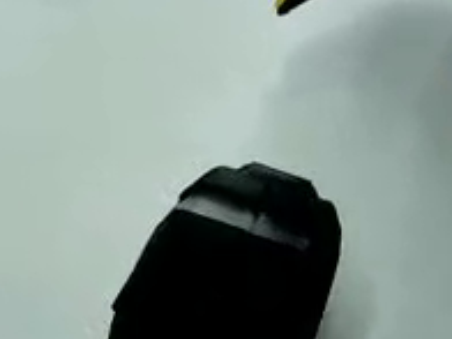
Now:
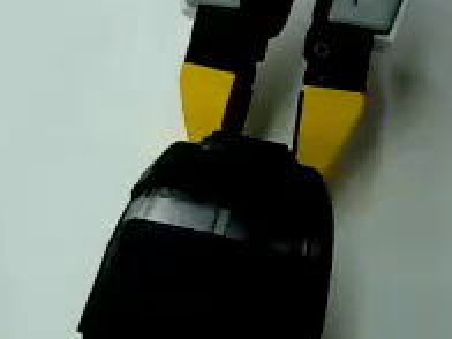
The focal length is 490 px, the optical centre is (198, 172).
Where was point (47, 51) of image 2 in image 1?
[121, 84]
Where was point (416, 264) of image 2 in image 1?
[419, 311]
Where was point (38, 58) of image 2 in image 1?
[112, 89]
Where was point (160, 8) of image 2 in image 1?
[226, 64]
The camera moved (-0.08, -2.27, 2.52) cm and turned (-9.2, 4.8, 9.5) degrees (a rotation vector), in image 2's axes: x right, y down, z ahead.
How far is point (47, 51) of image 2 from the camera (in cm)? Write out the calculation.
Match in image 1: (121, 84)
Lens distortion: too large to triangulate
Estimated depth ≈ 24.2 cm
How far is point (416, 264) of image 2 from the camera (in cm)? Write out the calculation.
Match in image 1: (419, 311)
Lens distortion: too large to triangulate
Estimated depth ≈ 17.5 cm
